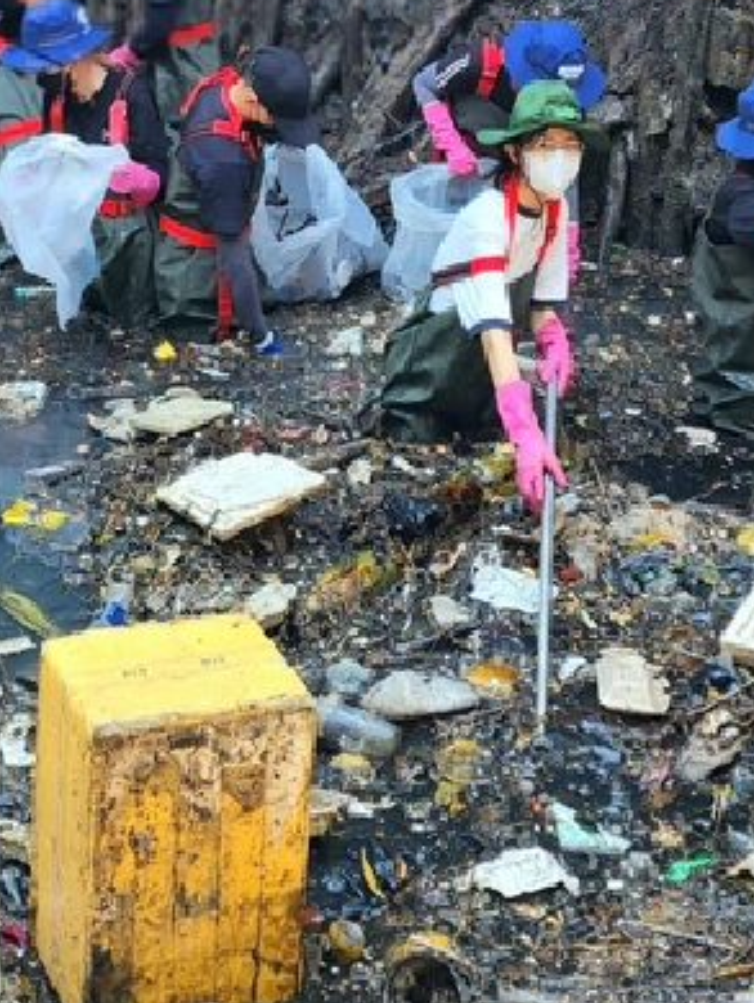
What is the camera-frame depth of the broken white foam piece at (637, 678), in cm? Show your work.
Edge pixels: (595, 682), (667, 682)
Real size across the line of sight ≈ 19.3 cm
Size in the image = 667 - 595 = 72 px
Focal length ≈ 1700 px
Depth = focal length · real size / size in the image = 1700 · 19.3 / 72 = 455.7 cm
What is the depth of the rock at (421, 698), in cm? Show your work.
Edge pixels: (362, 702), (475, 688)
Real size across the line of sight ≈ 30.0 cm
Size in the image = √((475 - 362)² + (702 - 688)²) = 114 px
Depth = focal length · real size / size in the image = 1700 · 30.0 / 114 = 447.4 cm
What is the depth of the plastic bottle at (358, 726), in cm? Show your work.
Edge pixels: (317, 720), (399, 746)
Real size across the line of sight ≈ 21.8 cm
Size in the image = √((399 - 317)² + (746 - 720)²) = 86 px
Depth = focal length · real size / size in the image = 1700 · 21.8 / 86 = 430.9 cm
